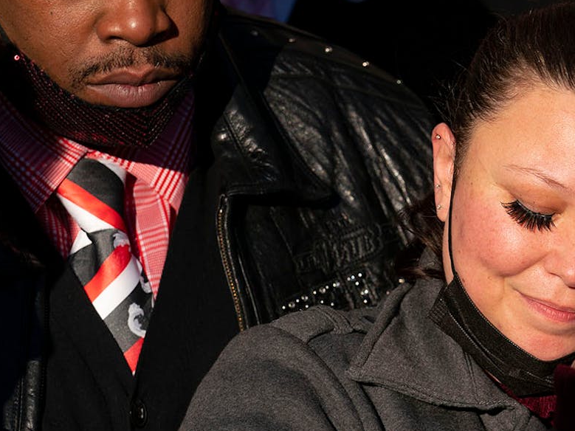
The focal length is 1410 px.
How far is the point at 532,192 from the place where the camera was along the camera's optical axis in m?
2.41

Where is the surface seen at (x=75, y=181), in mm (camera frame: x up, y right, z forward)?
(73, -455, 3071)

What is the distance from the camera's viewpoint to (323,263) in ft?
10.6

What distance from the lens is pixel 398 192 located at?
333cm

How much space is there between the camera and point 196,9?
2932 millimetres

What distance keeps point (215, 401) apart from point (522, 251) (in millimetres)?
598

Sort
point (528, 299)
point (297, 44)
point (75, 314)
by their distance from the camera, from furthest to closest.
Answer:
point (297, 44), point (75, 314), point (528, 299)

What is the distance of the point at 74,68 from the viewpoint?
114 inches

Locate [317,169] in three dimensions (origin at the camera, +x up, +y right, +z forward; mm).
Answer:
(108, 71, 3314)

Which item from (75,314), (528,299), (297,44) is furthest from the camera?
(297,44)

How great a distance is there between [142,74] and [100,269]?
1.41ft

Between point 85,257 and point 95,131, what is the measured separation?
27 centimetres

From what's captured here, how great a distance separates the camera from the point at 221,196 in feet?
10.3

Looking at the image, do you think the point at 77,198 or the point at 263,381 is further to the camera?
the point at 77,198

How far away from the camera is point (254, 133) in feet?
10.6

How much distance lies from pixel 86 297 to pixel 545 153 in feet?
3.43

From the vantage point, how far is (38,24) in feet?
9.43

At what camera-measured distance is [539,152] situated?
2434 mm

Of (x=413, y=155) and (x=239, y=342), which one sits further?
(x=413, y=155)

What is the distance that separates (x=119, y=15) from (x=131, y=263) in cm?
55

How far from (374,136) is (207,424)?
3.64 feet

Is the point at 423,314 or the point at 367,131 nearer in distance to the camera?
the point at 423,314

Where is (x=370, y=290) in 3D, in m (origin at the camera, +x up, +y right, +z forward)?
(-0.17, 0.19, 3.22)
